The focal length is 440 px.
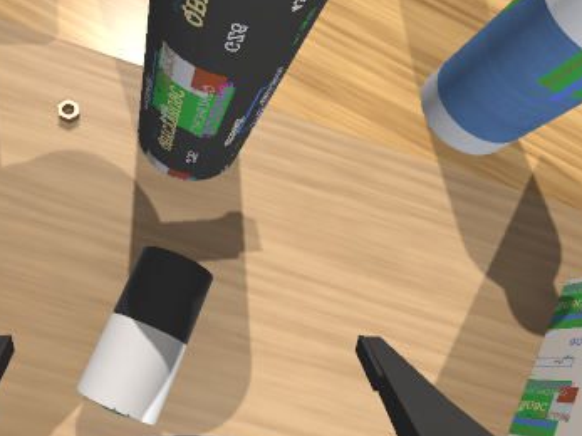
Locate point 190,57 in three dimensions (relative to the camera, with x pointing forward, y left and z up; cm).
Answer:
(12.9, 3.1, 4.9)

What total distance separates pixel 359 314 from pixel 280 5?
15.6 cm

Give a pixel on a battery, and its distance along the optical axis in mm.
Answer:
[146,336], 155 mm

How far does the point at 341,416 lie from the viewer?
20.8 centimetres

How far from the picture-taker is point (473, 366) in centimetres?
24.1

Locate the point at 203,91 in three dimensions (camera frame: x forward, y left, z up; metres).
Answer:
(0.142, 0.030, 0.042)

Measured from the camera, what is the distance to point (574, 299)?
0.865ft

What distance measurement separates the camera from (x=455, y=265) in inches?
10.09

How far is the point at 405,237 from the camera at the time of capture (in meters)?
0.251

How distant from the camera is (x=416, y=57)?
11.66 inches

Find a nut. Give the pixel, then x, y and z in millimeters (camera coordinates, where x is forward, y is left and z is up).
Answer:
[69,116], at (196, 109, 50)

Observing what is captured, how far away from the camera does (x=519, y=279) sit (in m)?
0.268

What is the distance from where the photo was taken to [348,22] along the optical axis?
28.6 cm
